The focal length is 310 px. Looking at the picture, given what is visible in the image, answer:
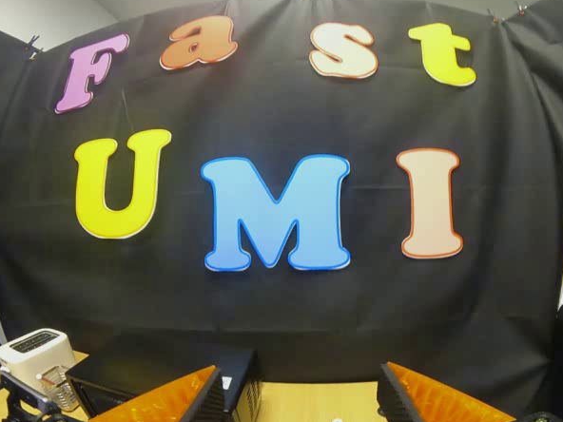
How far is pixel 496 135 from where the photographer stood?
688 millimetres

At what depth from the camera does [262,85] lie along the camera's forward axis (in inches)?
29.14

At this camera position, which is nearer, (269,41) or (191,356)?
(191,356)

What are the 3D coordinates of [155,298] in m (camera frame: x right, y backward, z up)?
(-0.332, -0.714, -0.251)

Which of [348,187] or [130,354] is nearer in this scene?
[130,354]

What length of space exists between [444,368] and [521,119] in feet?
2.844

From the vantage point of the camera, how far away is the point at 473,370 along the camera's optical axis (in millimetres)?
624

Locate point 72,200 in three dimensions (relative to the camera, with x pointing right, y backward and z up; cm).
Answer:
(-60.5, -73.4, 5.5)

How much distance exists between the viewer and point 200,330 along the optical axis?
707 millimetres

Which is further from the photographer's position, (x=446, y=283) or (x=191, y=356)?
(x=446, y=283)

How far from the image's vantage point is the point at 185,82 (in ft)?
2.446

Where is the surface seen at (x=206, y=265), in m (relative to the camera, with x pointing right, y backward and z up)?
(-0.183, -0.715, -0.148)

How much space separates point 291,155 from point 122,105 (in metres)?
0.523

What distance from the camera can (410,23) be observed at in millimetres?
745

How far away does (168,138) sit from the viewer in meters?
0.733

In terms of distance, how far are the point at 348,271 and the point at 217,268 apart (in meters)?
0.317

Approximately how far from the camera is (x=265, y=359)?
695 mm

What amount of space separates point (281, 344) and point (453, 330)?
46.9cm

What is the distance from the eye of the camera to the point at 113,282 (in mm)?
719

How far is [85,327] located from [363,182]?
0.918 m

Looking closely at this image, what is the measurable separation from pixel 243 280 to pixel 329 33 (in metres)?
0.824
